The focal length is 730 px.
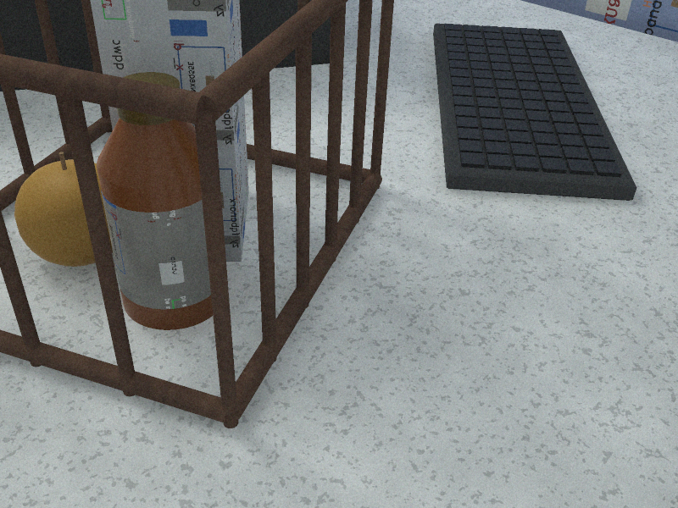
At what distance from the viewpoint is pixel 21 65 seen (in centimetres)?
25.9

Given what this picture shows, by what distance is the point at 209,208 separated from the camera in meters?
0.267

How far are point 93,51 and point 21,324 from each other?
0.254 metres

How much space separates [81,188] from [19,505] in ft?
0.450

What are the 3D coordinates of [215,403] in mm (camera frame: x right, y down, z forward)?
(-57, 69, 337)

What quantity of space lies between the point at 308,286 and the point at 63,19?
13.99 inches

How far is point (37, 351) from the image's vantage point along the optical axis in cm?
36.1

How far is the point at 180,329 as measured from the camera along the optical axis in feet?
1.290

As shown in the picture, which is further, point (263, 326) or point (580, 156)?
point (580, 156)

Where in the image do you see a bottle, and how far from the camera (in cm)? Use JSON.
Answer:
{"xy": [156, 217], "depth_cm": 34.8}

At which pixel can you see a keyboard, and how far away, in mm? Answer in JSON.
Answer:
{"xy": [522, 116], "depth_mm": 575}

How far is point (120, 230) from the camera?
0.359 meters

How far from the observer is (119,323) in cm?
32.7

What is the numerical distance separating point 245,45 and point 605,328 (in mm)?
411

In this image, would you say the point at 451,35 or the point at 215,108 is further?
the point at 451,35

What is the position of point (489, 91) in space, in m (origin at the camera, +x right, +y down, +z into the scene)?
(0.126, -0.137, 0.611)

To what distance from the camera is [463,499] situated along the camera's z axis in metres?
0.315

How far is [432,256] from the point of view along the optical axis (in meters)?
0.453

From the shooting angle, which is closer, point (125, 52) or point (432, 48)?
point (125, 52)
